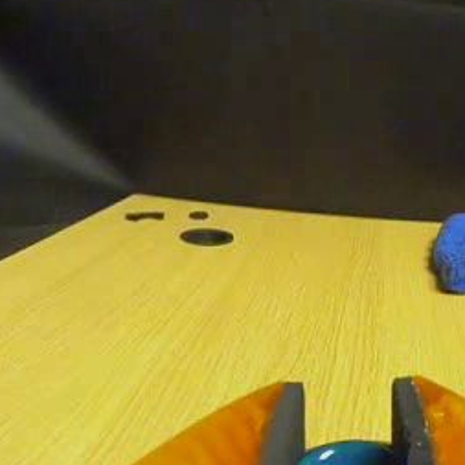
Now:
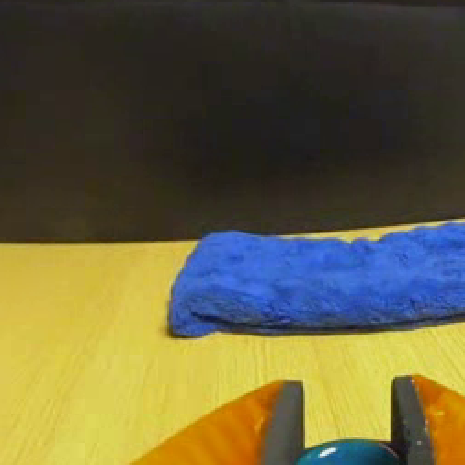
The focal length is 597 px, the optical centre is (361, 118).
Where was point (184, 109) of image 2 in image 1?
[457, 103]
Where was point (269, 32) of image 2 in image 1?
out of view
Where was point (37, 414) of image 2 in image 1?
[347, 341]
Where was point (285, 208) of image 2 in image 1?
out of view
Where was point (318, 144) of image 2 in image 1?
out of view
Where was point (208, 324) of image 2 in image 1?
out of view
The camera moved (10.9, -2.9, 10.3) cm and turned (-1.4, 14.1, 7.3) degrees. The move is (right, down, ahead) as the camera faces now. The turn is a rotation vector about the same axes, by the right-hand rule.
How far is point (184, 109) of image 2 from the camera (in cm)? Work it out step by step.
Same point in image 1: (457, 103)
Lens distortion: too large to triangulate
Estimated depth ≈ 55.4 cm
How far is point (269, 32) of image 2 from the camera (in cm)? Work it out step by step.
Same point in image 1: out of view, so can't triangulate
Estimated depth ≈ 55.3 cm
